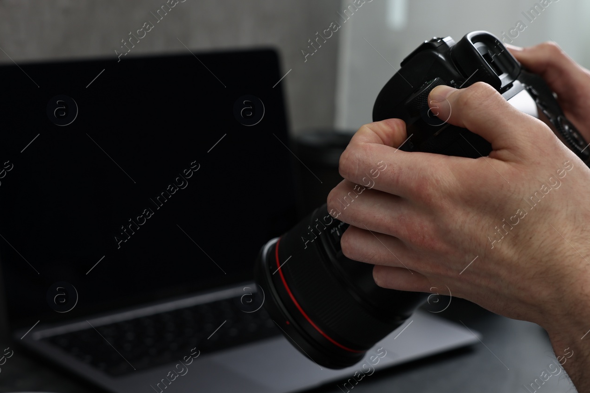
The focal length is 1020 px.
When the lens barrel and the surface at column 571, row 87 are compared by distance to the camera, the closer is the lens barrel.
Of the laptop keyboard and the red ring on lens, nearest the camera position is the red ring on lens.
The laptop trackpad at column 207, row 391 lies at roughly 0.747 metres from the camera.
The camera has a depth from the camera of 0.672 metres.
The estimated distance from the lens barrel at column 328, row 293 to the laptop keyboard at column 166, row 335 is 0.229 metres.
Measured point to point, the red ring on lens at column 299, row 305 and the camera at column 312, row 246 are 0.040 metres apart.
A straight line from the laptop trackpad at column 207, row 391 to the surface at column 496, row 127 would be 0.303 metres long.
